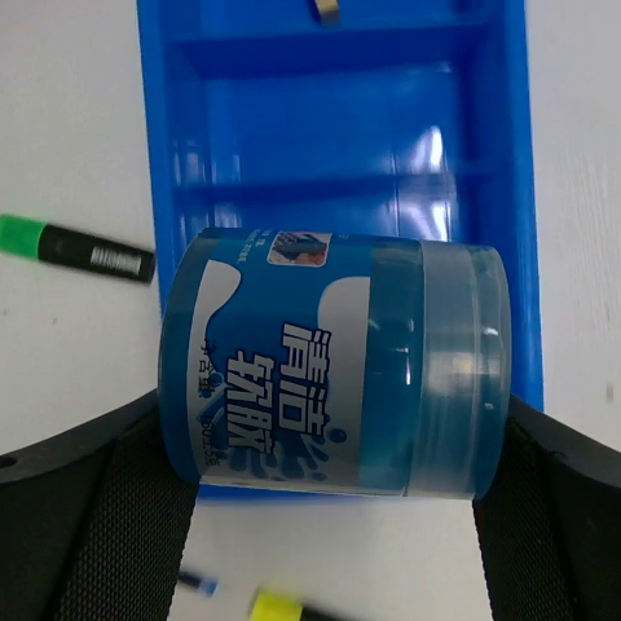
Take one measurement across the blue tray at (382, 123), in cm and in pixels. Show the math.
True size ≈ 19.6 cm
Edges: (154, 203), (533, 203)
Size in pixels = 533 - 154 = 379 px
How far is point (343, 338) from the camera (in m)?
0.089
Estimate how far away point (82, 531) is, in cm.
7.8
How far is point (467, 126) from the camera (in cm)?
33.5
